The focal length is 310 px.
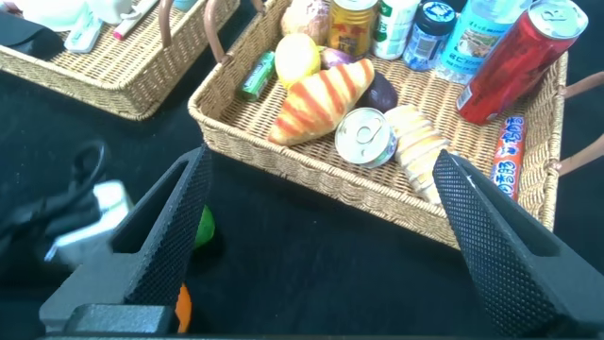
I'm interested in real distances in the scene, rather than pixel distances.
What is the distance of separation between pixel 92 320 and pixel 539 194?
0.383 metres

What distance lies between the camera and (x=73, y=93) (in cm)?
44.3

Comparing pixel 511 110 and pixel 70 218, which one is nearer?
pixel 70 218

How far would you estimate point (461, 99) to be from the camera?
401mm

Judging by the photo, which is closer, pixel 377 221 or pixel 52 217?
pixel 52 217

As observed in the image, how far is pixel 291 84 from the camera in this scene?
41.1cm

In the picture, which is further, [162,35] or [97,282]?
[162,35]

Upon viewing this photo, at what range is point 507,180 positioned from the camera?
34.3cm

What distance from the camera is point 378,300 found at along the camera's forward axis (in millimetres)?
323

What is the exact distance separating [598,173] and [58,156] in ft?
2.308

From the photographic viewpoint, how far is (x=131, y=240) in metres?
0.085

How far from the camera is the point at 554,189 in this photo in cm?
30.1

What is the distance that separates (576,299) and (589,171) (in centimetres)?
44.9

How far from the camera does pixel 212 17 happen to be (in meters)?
0.357

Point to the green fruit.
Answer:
(204, 227)

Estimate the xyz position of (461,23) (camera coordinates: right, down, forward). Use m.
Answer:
(0.200, -0.186, 0.377)

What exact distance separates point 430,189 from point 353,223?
95mm

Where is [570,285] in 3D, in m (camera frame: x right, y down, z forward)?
(0.063, 0.026, 0.071)
